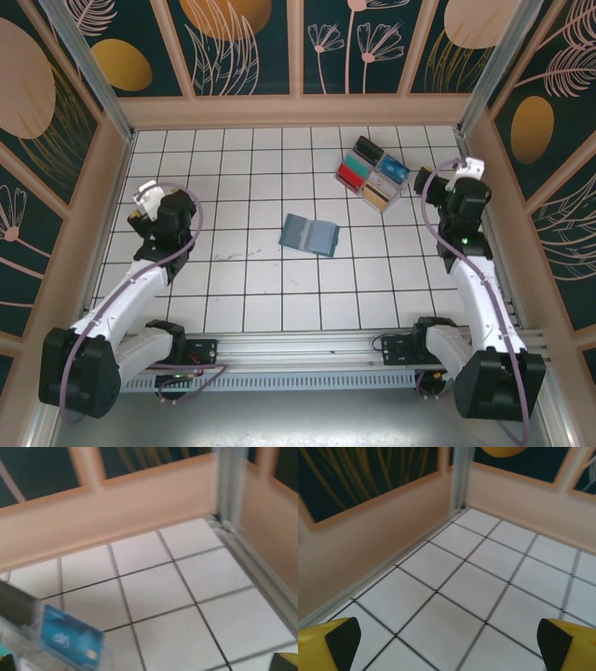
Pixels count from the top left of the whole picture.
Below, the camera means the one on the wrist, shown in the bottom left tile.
### Which side of the fingers is the blue card @ (72, 642) on, and how far over?
2.7 in left to line up with the blue card @ (72, 642).

### sideways move needed to align with the dark card @ (14, 601)?
Close to 5.8 in left.

### Estimate how far from the lens the blue card @ (72, 642) is.
The blue card @ (72, 642) sits about 11.5 in away.

### how far do the fingers have to go forward to get to the dark card @ (14, 601)
About 8.2 in along the axis.

